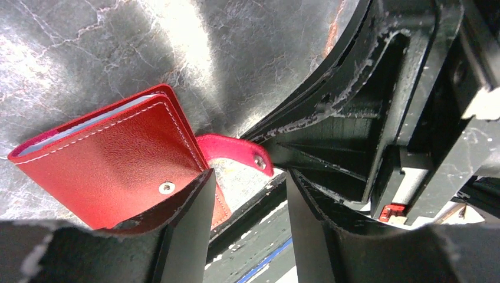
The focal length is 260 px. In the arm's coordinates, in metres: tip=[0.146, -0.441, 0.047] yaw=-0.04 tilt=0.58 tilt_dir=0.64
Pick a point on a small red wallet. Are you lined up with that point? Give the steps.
Small red wallet: pixel (120, 158)
Spot straight below the gripper: (227, 145)
Error right in the image ≈ -0.064 m
Error up in the image ≈ 0.021 m (measured in the arm's xy plane; from this camera angle, the point appears below the landing spot)
Image right, in the arm's axes = (cos(yaw), sin(yaw)) = (cos(-0.04), sin(-0.04)) = (0.999, -0.040)
Image up, in the arm's axes = (-sin(yaw), cos(yaw)) = (0.040, 0.999)
Move = error right × image right + error up × image up = -0.064 × (0.999, -0.040) + 0.021 × (0.040, 0.999) = (-0.063, 0.024) m
Goal = tip + move = (0.146, -0.441) + (-0.063, 0.024) = (0.083, -0.417) m
Distance to move = √((-0.063)² + 0.024²) = 0.067 m
Lined up (within 0.02 m)? 0.067 ≥ 0.02, so no
